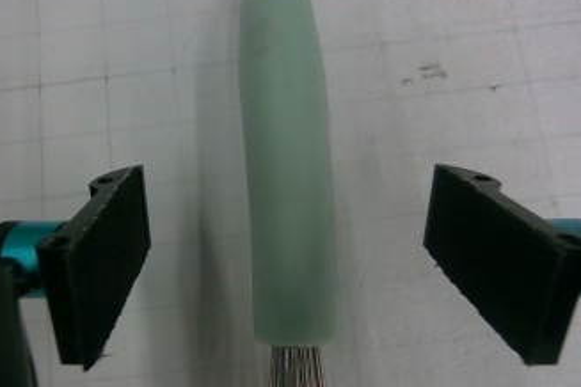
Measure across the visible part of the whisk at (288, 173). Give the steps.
Real size ≈ 2.4 cm
Edge pixels: (248, 176), (331, 171)
Size in pixels = sqrt((331 - 248)^2 + (176 - 171)^2) = 83 px
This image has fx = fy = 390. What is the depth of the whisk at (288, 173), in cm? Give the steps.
Distance = focal length * real size / size in pixels = 390 * 2.4 / 83 = 11.3 cm
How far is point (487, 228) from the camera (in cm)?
7.6
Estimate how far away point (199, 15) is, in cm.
13.6
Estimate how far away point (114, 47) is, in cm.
13.4
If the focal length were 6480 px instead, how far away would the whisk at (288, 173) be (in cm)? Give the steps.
Distance = focal length * real size / size in pixels = 6480 * 2.4 / 83 = 187.4 cm
